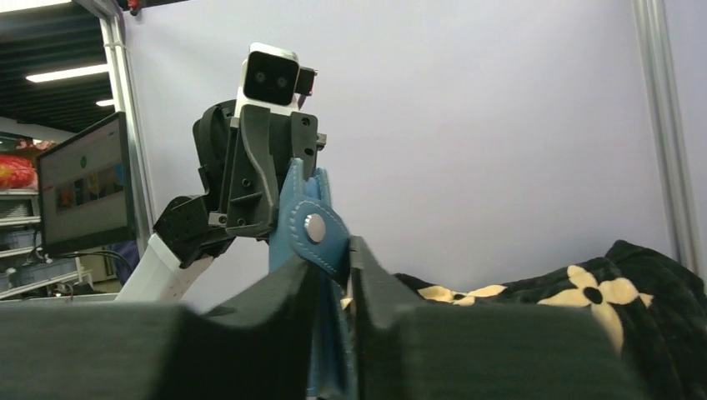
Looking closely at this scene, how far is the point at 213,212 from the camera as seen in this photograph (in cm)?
34.2

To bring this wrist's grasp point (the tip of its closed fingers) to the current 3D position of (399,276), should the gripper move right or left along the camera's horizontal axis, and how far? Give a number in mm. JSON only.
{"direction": "right", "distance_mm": 97}

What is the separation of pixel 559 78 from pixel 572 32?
0.291 ft

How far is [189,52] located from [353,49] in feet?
1.037

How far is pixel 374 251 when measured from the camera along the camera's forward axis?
699mm

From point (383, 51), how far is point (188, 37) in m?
0.378

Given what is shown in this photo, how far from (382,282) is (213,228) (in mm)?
295

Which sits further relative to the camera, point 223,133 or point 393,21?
point 393,21

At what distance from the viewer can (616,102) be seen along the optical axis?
679 millimetres

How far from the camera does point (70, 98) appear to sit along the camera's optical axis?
378.8 cm

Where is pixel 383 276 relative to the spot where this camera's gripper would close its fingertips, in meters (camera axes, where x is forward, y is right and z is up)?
(-0.050, 0.015, -0.002)

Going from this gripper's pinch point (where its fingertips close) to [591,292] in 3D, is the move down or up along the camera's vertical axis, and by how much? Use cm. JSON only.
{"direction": "down", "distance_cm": 13.0}

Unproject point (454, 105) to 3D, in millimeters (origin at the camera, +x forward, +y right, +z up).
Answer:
(687, 201, 177)

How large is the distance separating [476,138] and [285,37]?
417mm

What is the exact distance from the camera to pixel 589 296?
1.835 ft

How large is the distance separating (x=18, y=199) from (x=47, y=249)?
14.270ft

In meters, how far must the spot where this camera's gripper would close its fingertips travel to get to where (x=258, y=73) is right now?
0.196

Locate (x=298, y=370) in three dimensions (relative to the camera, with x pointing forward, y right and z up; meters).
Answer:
(0.083, -0.012, -0.040)

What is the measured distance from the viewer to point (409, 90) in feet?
2.255

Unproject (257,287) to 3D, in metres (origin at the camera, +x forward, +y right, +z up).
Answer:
(0.091, -0.024, -0.023)

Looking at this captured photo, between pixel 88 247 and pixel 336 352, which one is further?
pixel 88 247

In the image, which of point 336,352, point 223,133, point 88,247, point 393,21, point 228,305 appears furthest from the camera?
point 393,21

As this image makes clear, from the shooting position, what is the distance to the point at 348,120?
2.272ft

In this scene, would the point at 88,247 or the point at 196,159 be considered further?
the point at 196,159

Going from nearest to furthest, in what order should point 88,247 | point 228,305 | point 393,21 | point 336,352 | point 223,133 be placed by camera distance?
point 228,305
point 336,352
point 223,133
point 88,247
point 393,21

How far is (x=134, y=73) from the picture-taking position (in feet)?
2.269

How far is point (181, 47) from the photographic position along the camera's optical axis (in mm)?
689
